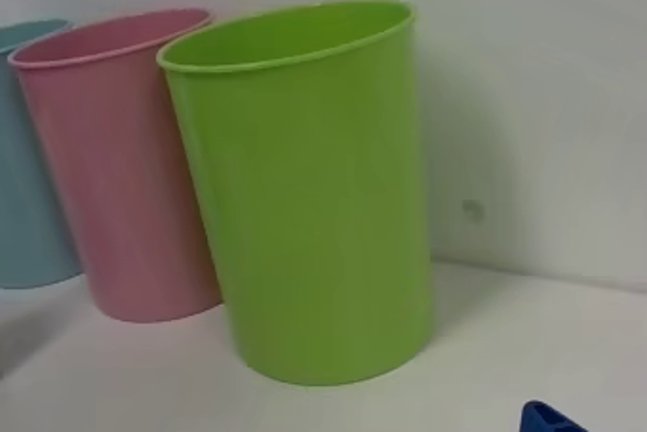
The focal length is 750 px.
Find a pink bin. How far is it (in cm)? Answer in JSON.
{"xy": [103, 115], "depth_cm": 53.5}
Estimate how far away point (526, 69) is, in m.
0.511
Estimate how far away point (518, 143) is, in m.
0.540
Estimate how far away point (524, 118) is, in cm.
52.9
